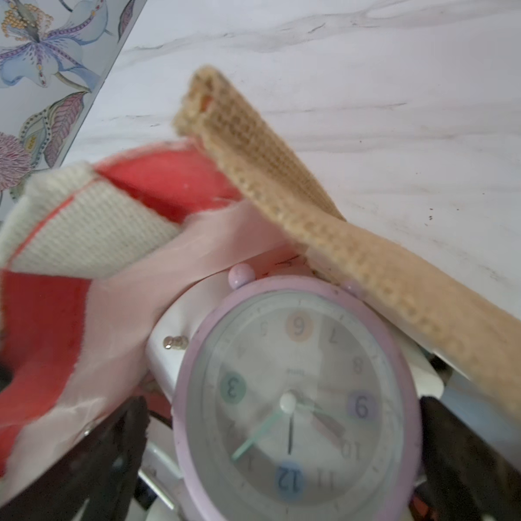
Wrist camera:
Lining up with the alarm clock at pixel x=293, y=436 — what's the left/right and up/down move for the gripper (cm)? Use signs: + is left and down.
-0.4, 0.1
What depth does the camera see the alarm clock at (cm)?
9.0
